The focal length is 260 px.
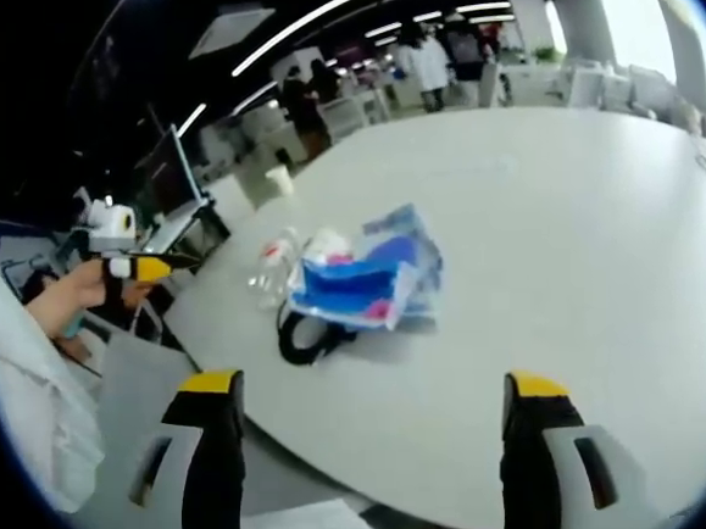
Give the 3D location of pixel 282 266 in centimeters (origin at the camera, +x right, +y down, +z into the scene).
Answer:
(-11.8, 0.3, 41.9)

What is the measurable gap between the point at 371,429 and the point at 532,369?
0.531ft

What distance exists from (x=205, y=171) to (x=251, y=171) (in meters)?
0.941

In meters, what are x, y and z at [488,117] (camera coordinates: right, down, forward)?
(0.474, -0.527, 0.718)

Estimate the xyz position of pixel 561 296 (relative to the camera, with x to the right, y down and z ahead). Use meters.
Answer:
(0.228, 0.037, 0.214)

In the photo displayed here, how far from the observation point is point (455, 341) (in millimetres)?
242

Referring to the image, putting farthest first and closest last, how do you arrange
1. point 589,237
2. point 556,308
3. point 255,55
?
point 255,55, point 589,237, point 556,308

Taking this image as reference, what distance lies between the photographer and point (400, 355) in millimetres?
257

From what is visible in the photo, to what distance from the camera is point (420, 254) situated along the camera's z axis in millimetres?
346

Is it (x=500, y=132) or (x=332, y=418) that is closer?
(x=332, y=418)

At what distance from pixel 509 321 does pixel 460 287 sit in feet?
0.250

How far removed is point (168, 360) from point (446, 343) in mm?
469

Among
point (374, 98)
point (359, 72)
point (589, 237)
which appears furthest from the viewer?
point (374, 98)

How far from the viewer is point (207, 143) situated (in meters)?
3.958

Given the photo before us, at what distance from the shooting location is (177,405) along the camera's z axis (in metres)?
0.070

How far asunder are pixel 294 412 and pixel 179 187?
68.9 cm

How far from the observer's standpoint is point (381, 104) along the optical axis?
3155mm

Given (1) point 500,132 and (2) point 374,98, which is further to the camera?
(2) point 374,98

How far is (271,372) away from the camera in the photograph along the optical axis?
306 mm

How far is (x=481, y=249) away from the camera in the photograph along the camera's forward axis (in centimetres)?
31.7

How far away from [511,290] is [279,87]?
5305 mm

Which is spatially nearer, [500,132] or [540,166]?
[540,166]

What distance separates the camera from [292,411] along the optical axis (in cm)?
25.3
